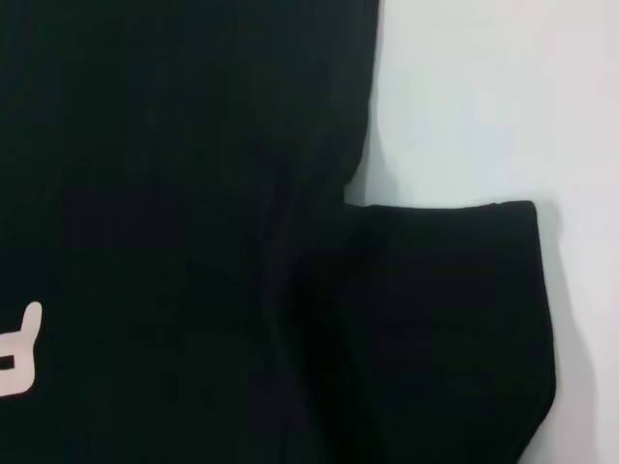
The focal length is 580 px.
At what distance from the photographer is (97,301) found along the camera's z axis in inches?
11.65

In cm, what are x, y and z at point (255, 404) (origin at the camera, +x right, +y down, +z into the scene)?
(-2.4, 7.0, 24.0)

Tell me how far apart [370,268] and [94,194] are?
17.2cm

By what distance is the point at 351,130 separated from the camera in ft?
0.89

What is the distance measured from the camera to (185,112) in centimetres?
32.1

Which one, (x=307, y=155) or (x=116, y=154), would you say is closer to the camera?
(x=307, y=155)

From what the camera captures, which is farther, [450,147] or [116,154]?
[116,154]

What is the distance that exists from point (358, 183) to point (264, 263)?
5.5cm

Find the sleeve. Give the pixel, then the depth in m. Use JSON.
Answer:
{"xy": [445, 309], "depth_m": 0.221}

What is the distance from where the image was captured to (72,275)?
0.31 metres

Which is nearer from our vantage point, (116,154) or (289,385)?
(289,385)

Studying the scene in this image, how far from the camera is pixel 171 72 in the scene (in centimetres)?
33.7

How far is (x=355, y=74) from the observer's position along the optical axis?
28.2 cm

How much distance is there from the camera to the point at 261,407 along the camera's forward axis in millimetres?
238

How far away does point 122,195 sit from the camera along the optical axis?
317mm

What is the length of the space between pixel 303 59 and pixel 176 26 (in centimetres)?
9.7

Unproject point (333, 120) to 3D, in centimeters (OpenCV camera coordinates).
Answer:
(0.8, -5.4, 27.8)

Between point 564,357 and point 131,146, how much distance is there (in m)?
0.24
